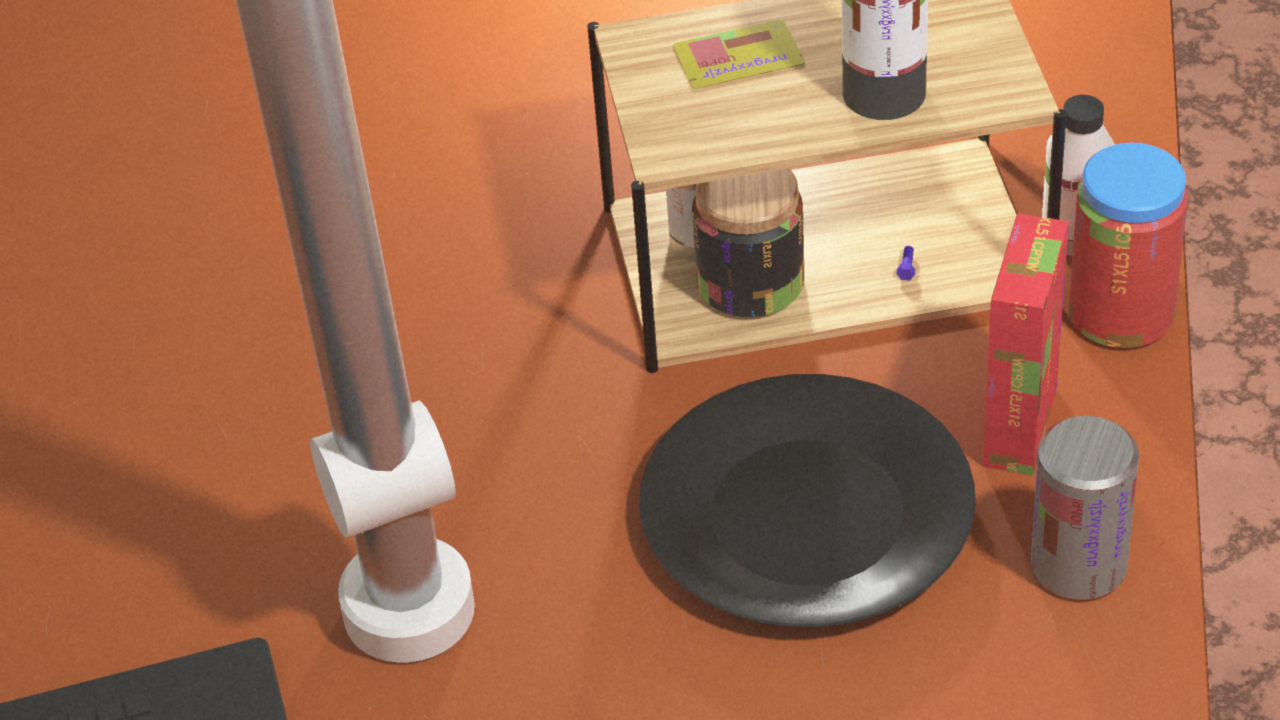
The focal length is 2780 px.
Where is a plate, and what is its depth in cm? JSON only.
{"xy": [807, 500], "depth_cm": 197.3}
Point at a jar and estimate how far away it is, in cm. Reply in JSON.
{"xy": [1127, 245], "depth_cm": 198.2}
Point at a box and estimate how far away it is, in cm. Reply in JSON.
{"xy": [1024, 342], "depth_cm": 188.9}
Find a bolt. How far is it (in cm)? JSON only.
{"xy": [906, 264], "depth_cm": 210.9}
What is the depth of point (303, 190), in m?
1.63
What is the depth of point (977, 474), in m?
1.99
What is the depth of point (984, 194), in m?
2.18
